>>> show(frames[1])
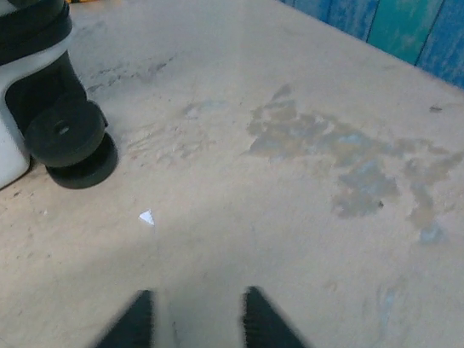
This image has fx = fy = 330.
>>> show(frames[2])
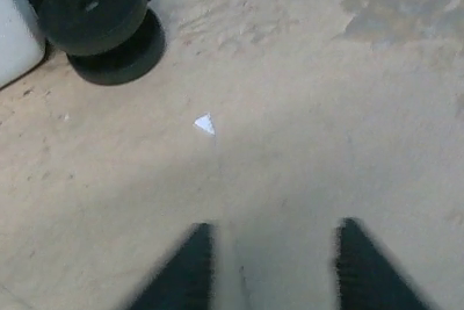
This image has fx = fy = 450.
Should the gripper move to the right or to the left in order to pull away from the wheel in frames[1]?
Right

